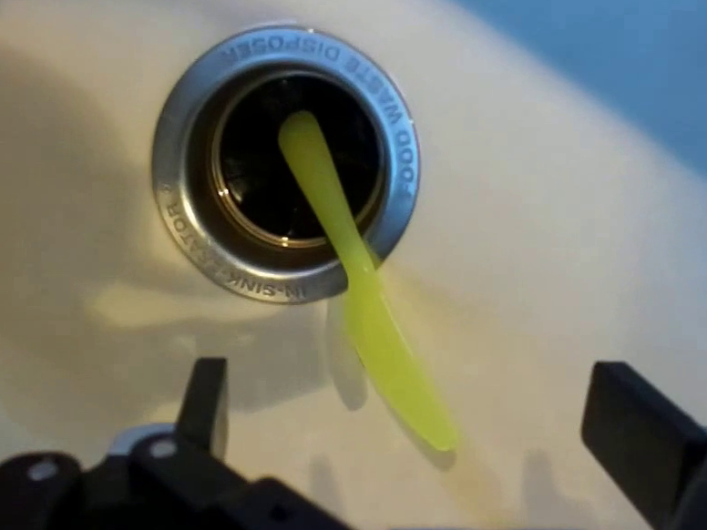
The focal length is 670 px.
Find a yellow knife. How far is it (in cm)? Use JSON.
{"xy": [388, 350], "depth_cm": 27.1}
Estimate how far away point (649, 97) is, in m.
0.25
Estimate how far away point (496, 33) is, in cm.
24.8
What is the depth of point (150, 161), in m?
0.29
